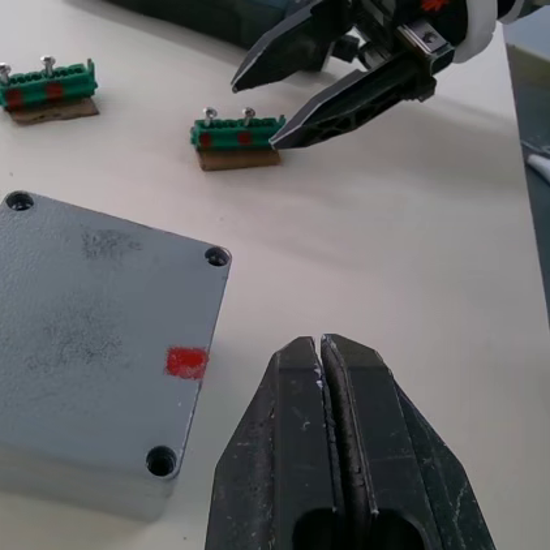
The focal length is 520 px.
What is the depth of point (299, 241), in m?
0.24
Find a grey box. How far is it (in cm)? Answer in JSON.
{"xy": [50, 377], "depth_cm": 12.7}
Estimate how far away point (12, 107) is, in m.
0.24
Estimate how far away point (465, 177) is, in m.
0.30
